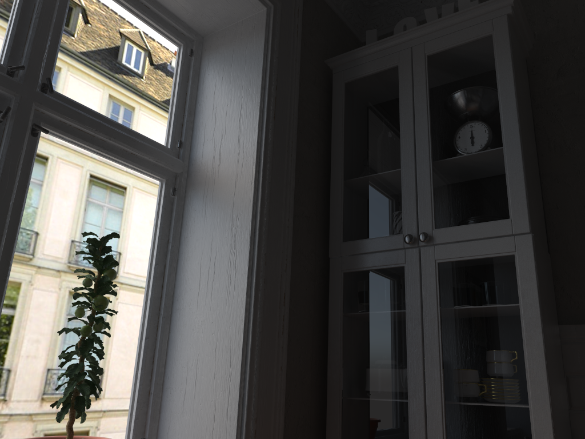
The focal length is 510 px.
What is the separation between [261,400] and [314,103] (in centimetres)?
133

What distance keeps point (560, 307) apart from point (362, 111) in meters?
1.15

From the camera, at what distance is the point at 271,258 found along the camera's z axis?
6.06 feet

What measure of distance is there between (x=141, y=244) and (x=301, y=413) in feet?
15.8

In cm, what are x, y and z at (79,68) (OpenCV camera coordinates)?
(-272, -175, 587)

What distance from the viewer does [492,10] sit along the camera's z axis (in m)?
2.02

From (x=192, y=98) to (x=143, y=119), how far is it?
4736mm

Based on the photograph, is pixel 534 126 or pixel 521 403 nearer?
pixel 521 403

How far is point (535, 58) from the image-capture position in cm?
231

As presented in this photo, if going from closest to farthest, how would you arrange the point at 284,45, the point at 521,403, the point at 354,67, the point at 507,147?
1. the point at 521,403
2. the point at 507,147
3. the point at 284,45
4. the point at 354,67

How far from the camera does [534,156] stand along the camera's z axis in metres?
2.04

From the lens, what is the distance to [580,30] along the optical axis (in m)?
2.23

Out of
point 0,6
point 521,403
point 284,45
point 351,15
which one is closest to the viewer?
point 521,403

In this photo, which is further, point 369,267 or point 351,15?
point 351,15

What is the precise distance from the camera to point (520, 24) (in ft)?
6.87

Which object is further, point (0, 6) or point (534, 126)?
point (0, 6)

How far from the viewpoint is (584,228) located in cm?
200

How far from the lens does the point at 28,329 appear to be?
4.96 metres

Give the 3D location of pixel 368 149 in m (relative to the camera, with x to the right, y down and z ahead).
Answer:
(0.24, -0.30, 2.19)

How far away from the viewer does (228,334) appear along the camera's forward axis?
5.71ft

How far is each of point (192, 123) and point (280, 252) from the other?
720 mm

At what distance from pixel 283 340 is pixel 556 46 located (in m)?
1.76

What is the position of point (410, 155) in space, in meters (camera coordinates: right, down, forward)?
(0.39, -0.26, 2.05)
